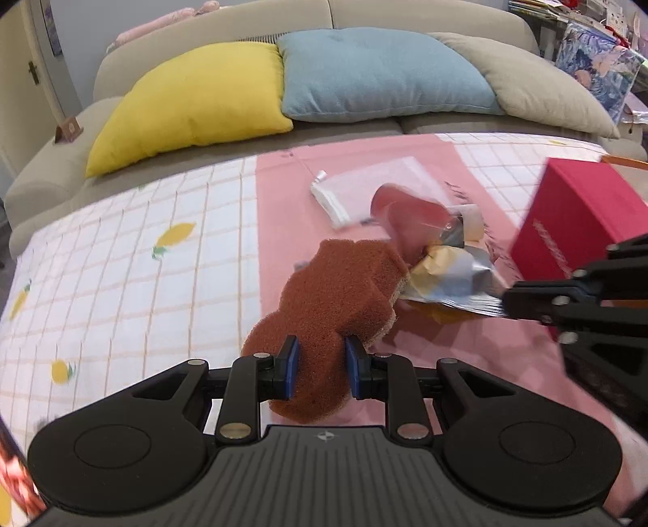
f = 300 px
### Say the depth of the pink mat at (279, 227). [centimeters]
33

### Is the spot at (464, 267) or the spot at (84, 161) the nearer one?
spot at (464, 267)

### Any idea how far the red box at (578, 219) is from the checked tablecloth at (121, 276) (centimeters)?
46

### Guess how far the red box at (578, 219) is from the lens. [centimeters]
17

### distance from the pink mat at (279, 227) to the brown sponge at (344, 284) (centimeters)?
18

